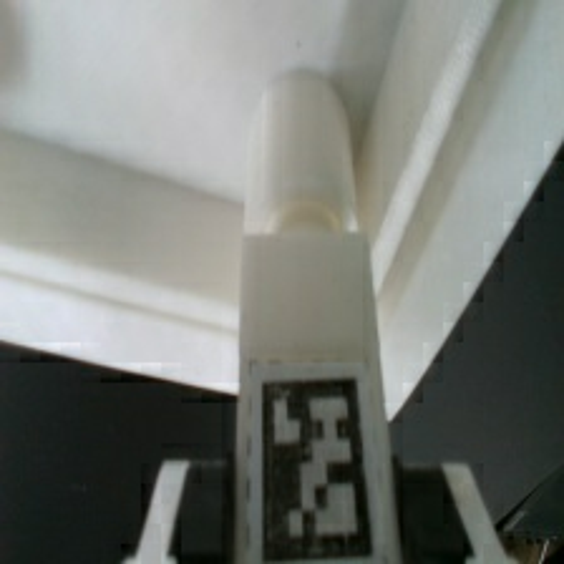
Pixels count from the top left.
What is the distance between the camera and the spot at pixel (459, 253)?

The spot at pixel (459, 253) sits about 11.3 cm away.

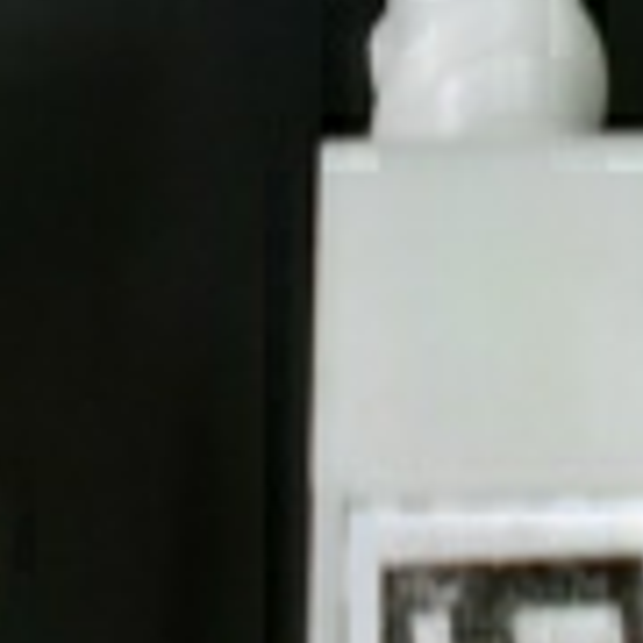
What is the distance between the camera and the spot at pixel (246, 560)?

The spot at pixel (246, 560) sits about 11.5 cm away.

